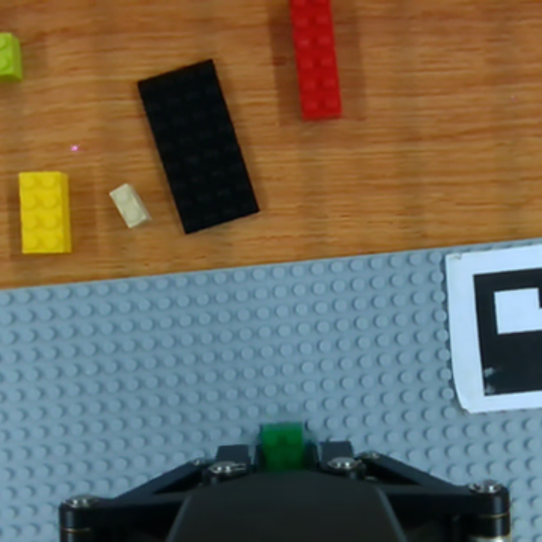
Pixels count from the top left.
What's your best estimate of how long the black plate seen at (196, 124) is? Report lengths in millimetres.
64 millimetres.
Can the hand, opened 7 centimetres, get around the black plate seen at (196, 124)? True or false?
True.
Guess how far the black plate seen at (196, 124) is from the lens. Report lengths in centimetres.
27.4 centimetres.
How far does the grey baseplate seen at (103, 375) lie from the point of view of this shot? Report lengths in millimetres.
280 millimetres.
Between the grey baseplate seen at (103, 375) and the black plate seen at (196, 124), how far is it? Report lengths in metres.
0.110 metres.
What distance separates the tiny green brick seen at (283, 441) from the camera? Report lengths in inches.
10.5 inches.
